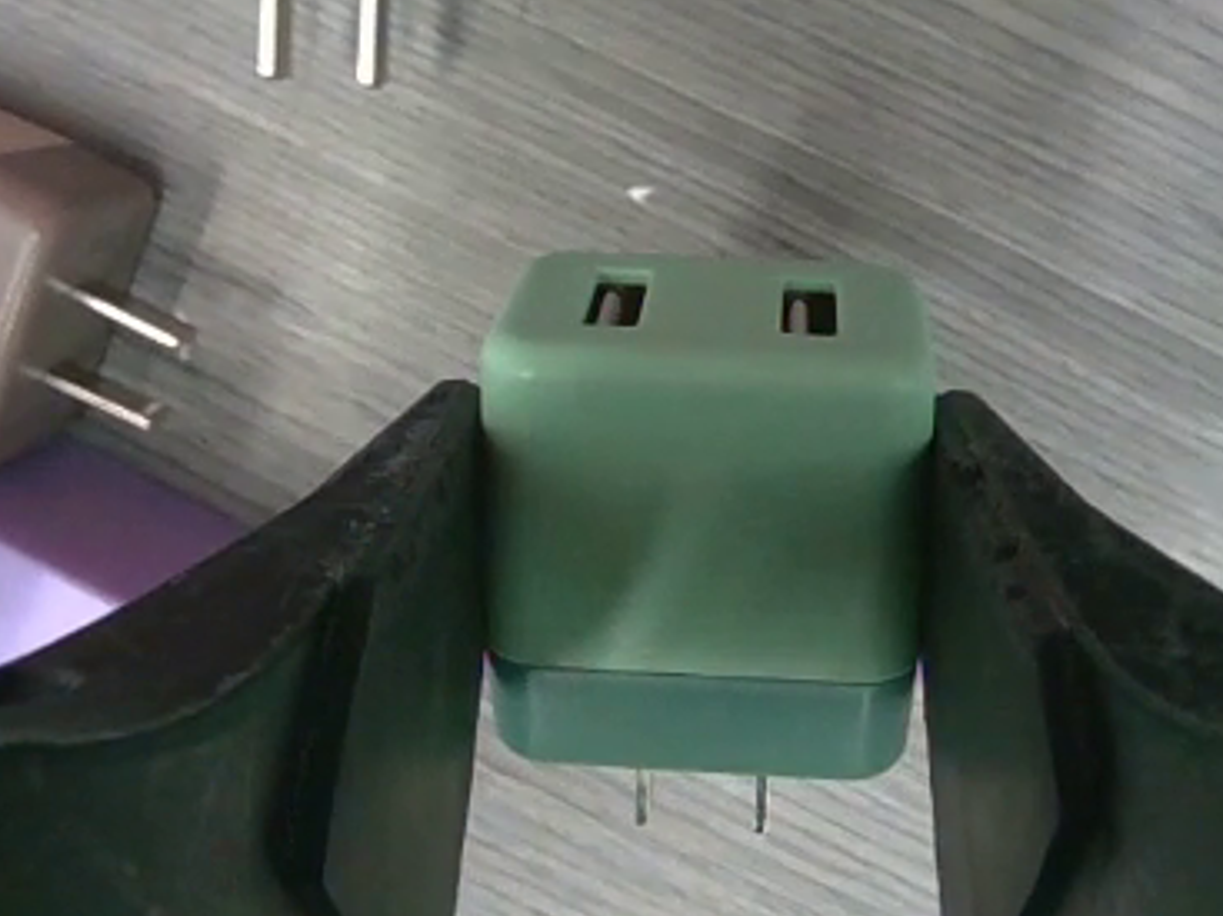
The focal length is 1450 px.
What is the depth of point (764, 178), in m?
0.191
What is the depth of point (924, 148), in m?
0.188
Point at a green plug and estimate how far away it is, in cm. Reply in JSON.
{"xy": [701, 384], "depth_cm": 12.3}
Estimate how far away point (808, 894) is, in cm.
21.0
